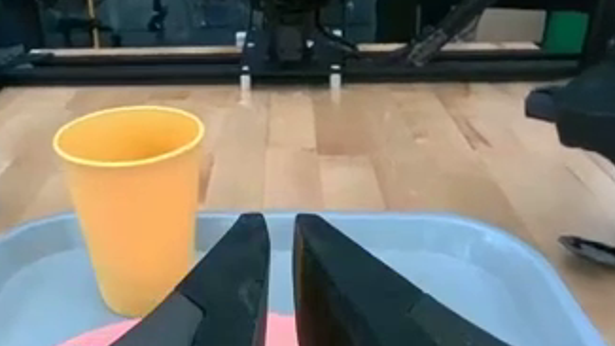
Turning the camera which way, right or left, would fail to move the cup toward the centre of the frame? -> Right
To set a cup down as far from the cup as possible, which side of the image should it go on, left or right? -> Right
